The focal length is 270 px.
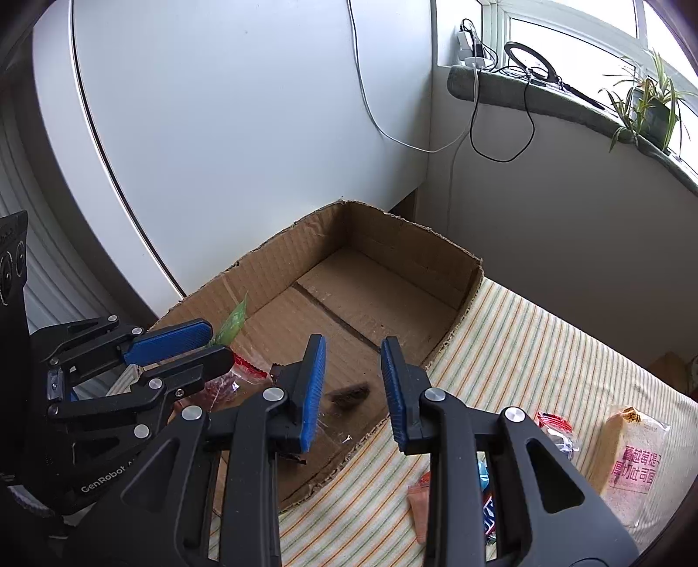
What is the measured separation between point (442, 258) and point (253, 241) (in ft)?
0.751

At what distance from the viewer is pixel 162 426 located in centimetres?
7.5

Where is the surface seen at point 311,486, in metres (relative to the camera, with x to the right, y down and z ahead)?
(-0.020, 0.110, 0.107)

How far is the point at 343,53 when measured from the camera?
27.9 centimetres

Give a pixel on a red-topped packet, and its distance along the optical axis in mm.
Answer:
(556,429), 147 mm

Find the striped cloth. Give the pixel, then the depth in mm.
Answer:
(523, 331), 219 mm

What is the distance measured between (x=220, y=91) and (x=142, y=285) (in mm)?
208

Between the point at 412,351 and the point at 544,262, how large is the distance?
0.552 metres

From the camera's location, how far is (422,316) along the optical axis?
24.1cm

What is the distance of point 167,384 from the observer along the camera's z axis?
0.316 ft

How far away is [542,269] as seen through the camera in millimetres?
558

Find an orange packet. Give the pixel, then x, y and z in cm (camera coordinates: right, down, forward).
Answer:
(419,501), at (4.7, 15.4, 13.0)

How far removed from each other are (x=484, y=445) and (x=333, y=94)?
1.295 feet

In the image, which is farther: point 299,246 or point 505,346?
point 299,246

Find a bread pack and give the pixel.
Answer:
[633,466]

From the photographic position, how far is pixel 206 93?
186 mm

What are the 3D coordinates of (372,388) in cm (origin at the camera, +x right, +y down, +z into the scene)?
(1.8, 9.0, 20.0)

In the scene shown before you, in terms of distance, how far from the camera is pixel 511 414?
2.43 inches

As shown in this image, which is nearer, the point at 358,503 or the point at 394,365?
the point at 394,365

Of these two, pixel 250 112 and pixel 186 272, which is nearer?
pixel 250 112

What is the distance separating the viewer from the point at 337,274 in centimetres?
28.3
